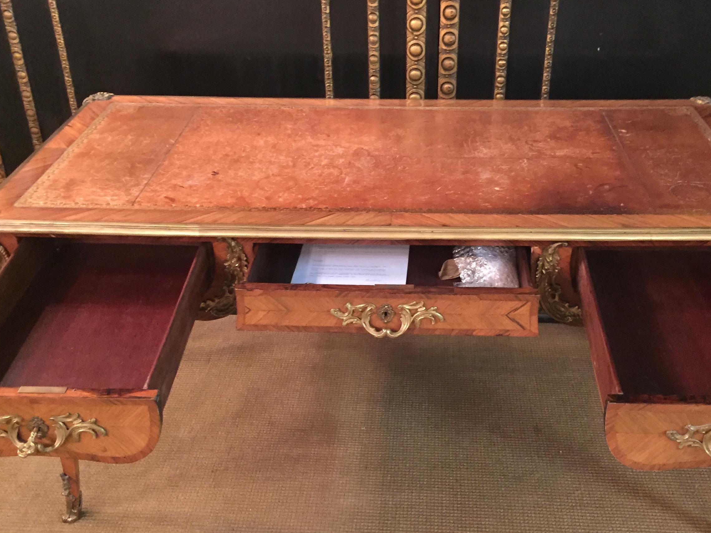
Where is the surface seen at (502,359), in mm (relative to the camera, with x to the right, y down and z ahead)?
(385, 243, 1855)

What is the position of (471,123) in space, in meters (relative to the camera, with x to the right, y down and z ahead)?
(0.25, -0.30, 1.52)

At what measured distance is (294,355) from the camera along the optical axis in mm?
1892

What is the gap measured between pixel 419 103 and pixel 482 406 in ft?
2.39

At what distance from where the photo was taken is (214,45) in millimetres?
1702

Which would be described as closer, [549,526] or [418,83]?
[549,526]

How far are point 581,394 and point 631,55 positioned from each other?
2.65 ft

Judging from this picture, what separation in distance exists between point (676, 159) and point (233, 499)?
1.11 m

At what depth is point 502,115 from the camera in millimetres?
1551

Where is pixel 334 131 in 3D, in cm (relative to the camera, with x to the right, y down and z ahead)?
(-4, -28, 149)

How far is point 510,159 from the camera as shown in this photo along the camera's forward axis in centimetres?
136

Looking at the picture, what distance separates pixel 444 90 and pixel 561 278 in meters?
0.63

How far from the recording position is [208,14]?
1.67 meters

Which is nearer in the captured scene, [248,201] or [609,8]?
[248,201]

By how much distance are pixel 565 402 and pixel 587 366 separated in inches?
6.5

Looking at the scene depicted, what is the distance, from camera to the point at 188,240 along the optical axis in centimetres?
126

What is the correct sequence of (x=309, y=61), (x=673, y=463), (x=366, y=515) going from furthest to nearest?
(x=309, y=61) → (x=366, y=515) → (x=673, y=463)

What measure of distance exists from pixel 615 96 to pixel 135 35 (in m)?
1.13

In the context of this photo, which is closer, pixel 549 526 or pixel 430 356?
pixel 549 526

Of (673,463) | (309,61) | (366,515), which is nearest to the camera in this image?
(673,463)

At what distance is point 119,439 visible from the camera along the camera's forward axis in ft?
3.46

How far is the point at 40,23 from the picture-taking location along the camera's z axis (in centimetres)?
170

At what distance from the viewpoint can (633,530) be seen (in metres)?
1.39
